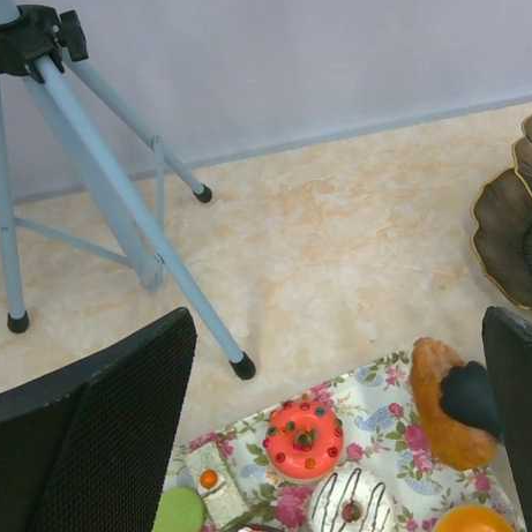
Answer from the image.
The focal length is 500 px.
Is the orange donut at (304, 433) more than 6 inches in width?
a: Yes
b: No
b

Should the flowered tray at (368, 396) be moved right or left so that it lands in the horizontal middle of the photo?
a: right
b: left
b

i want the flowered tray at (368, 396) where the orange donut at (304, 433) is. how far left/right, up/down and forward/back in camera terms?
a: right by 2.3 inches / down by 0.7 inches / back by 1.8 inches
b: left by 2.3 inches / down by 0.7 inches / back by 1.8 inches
b

